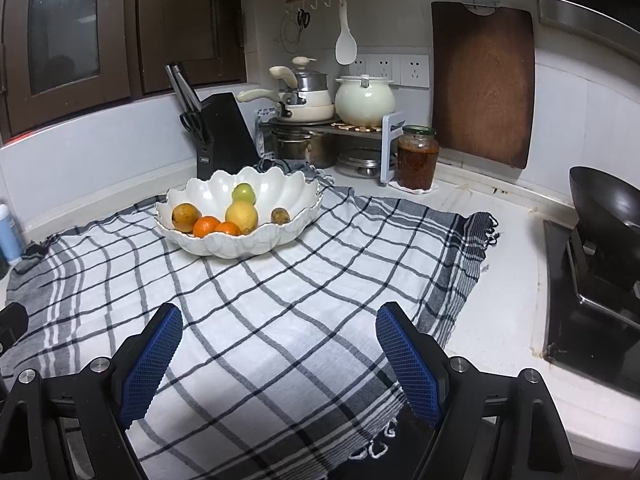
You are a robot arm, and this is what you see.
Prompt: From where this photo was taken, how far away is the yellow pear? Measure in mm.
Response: That's 445 mm.

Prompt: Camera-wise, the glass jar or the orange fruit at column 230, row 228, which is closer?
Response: The orange fruit is nearer.

